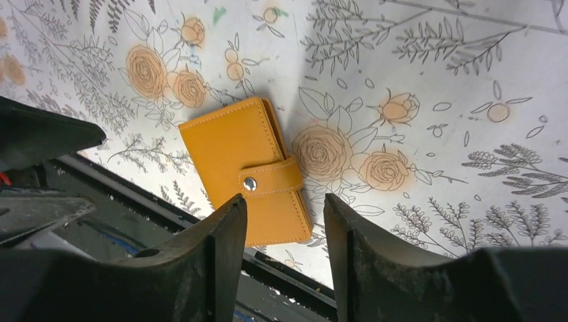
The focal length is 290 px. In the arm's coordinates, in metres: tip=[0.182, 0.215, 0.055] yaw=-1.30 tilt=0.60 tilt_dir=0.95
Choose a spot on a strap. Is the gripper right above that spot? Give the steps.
Strap: pixel (276, 177)
Where the gripper would land: (317, 162)
Gap right in the image: about -0.020 m
Gap up in the image: about -0.006 m
Image right, in the arm's axes = (cos(yaw), sin(yaw)) = (cos(-1.30), sin(-1.30)) = (0.267, -0.964)
Image up, in the arm's axes = (-sin(yaw), cos(yaw)) = (0.964, 0.267)
Move = gap right * image right + gap up * image up = -0.020 * (0.267, -0.964) + (-0.006) * (0.964, 0.267) = (-0.011, 0.018) m
New position = tip + move = (0.182, 0.215) + (-0.011, 0.018) = (0.171, 0.233) m
Length of the move = sqrt((-0.011)^2 + 0.018^2) = 0.021 m
Lined up (within 0.02 m)? 0.021 >= 0.02, so no
